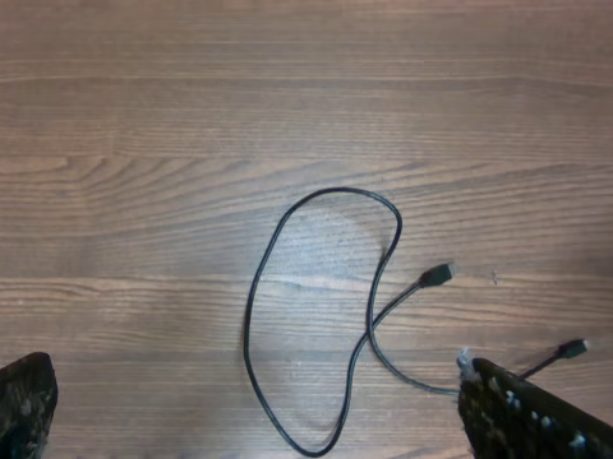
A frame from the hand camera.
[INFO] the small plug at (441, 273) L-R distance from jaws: 181 mm to the right
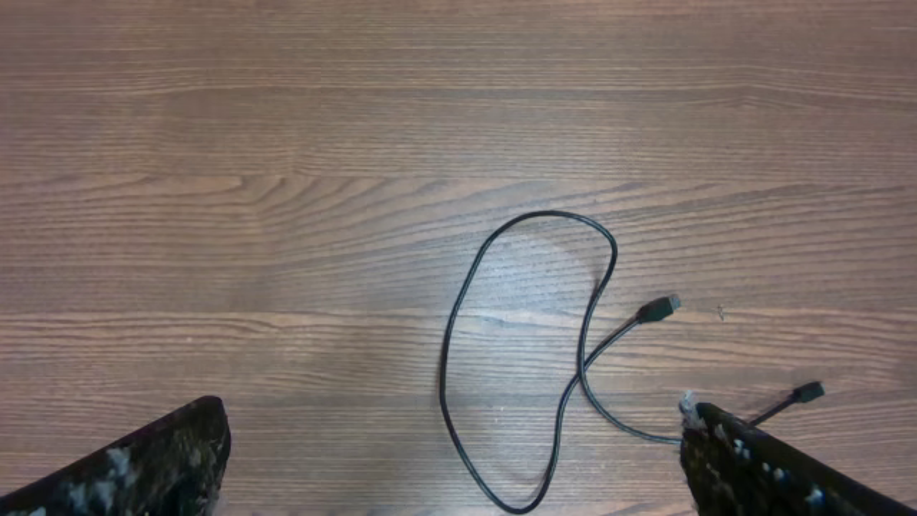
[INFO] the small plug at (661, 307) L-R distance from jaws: 180 mm to the right
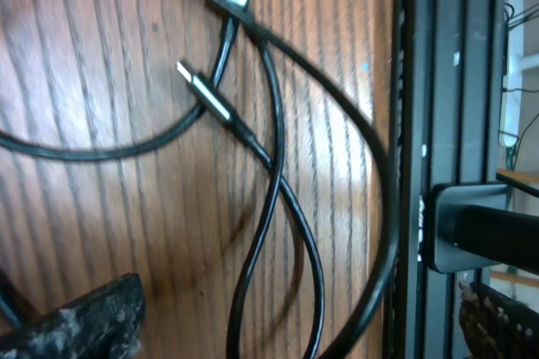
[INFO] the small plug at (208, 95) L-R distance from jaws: 40 mm to the left
